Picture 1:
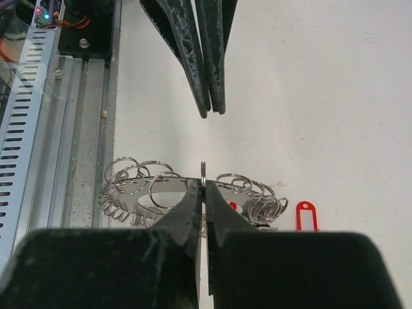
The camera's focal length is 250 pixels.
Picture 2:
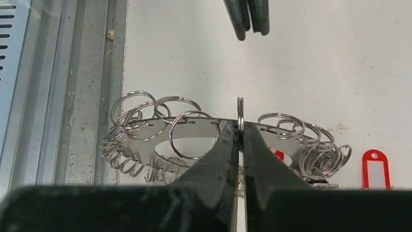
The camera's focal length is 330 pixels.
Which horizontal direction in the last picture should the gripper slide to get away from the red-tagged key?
Left

